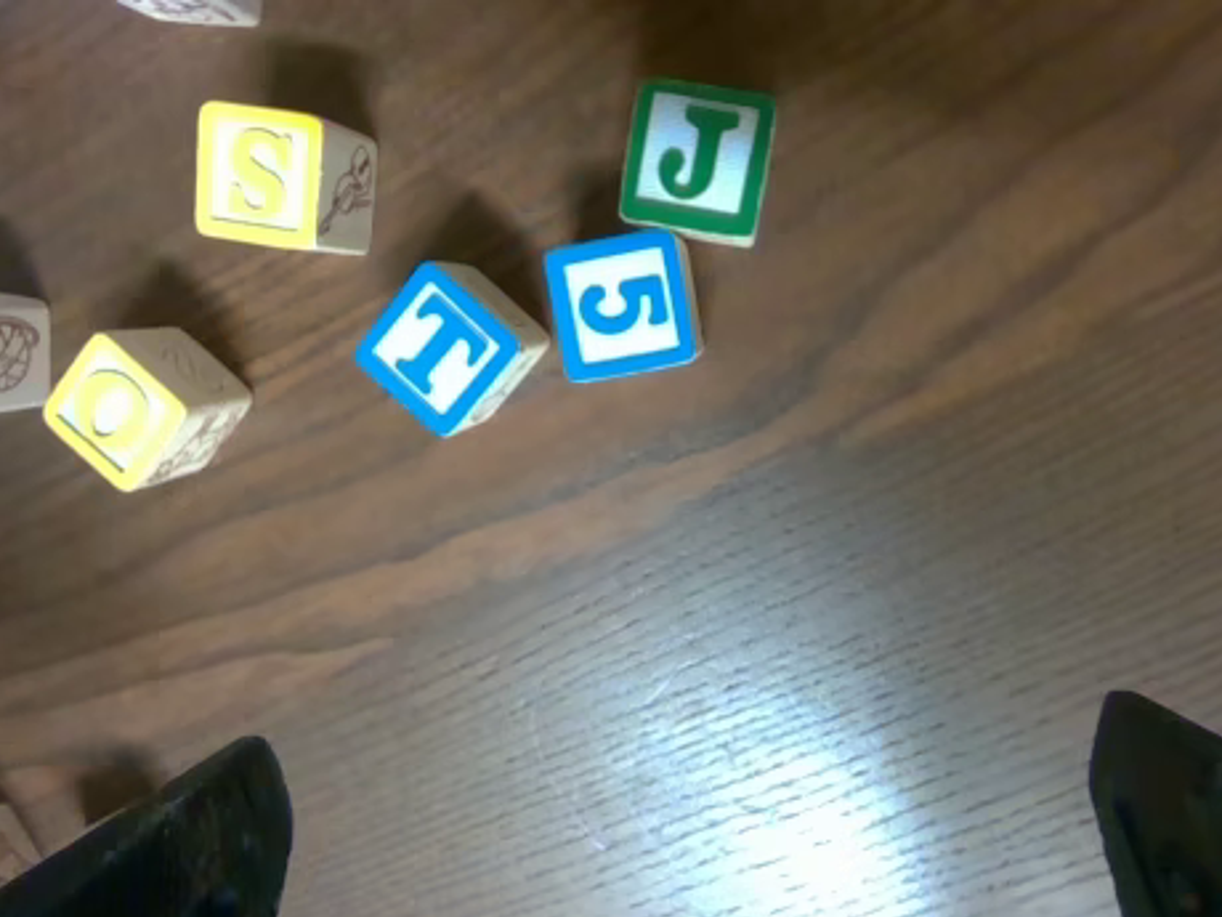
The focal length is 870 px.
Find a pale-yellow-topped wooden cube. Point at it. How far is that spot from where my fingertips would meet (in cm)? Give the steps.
Where the fingertips would meet: pixel (659, 791), depth ~ 9.5 cm
Pale-yellow-topped wooden cube: pixel (147, 407), depth ~ 21.1 cm
Forward = object depth - fingertip depth = 21.1 - 9.5 = 11.6 cm
Right of the fingertips ~ -12.6 cm
Down from the fingertips ~ -5.1 cm
Total distance = sqrt(forward**2 + right**2 + down**2) = sqrt(11.6**2 + (-12.6)**2 + (-5.1)**2) = 17.9 cm
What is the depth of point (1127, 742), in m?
0.088
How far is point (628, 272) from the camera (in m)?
0.191
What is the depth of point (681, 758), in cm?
24.5
